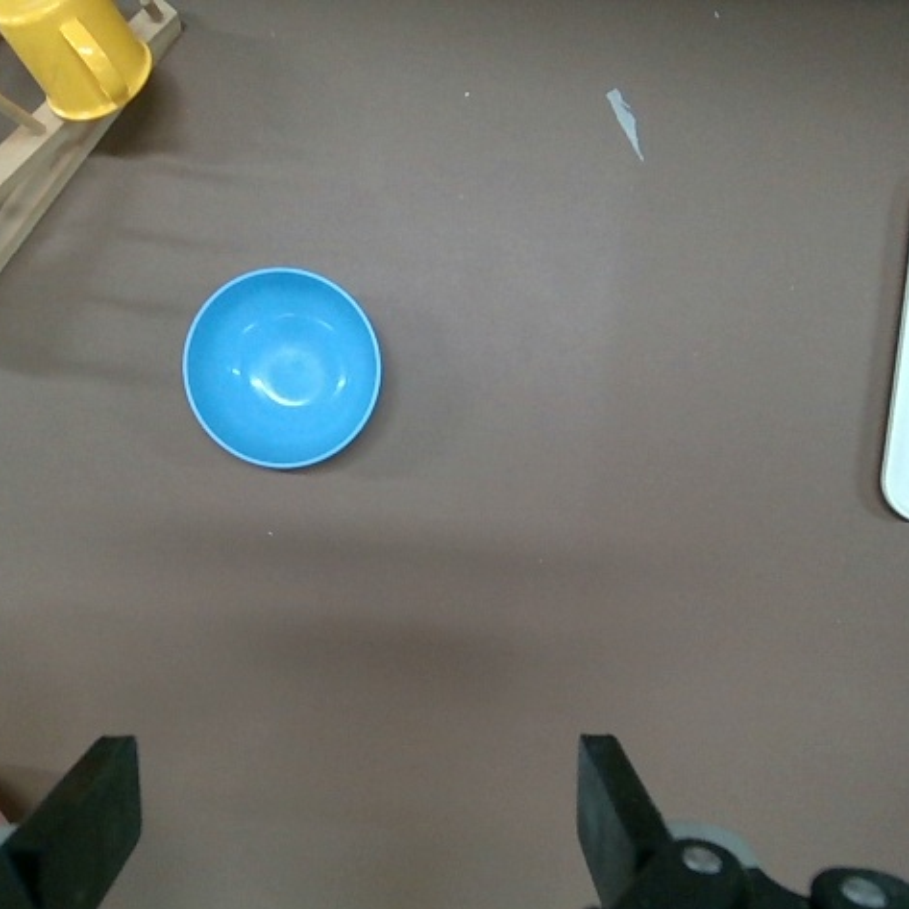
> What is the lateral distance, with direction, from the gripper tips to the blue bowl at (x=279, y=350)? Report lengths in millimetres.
83 mm left
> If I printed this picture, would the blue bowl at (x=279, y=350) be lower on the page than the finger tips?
no
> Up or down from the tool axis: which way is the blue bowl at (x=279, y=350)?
up
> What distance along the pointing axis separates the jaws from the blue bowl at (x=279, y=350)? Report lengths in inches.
15.3 in
